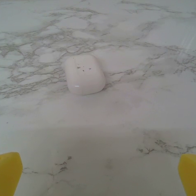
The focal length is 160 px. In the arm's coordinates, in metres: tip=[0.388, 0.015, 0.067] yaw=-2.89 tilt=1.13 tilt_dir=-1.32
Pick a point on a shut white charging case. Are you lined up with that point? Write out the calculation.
Shut white charging case: at (83, 74)
Spot straight below the gripper: (101, 179)
Error right in the picture ~ -0.020 m
Error up in the picture ~ 0.106 m
Picture right, in the arm's axes = (cos(yaw), sin(yaw)) = (cos(-2.89), sin(-2.89)) = (-0.969, -0.249)
Picture up, in the arm's axes = (-sin(yaw), cos(yaw)) = (0.249, -0.969)
Move = error right * picture right + error up * picture up = -0.020 * (-0.969, -0.249) + 0.106 * (0.249, -0.969) = (0.046, -0.098) m
Goal = tip + move = (0.388, 0.015) + (0.046, -0.098) = (0.434, -0.083) m
Length of the move = sqrt(0.046**2 + (-0.098)**2) = 0.108 m
Lined up (within 0.02 m)? 0.108 >= 0.02, so no
